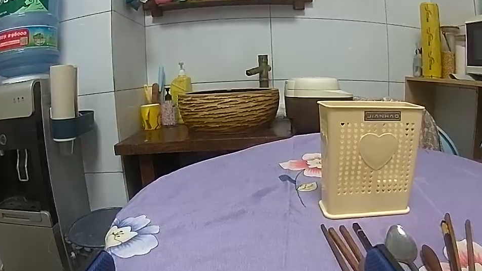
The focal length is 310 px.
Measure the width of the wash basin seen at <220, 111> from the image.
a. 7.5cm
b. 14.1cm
b. 14.1cm
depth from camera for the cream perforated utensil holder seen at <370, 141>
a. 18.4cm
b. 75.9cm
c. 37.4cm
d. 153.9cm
c. 37.4cm
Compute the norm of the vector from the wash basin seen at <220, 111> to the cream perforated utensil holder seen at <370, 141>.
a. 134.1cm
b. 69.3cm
b. 69.3cm
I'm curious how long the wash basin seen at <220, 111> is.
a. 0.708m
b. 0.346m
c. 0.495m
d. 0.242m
b. 0.346m
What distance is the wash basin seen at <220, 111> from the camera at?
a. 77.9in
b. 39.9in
b. 39.9in
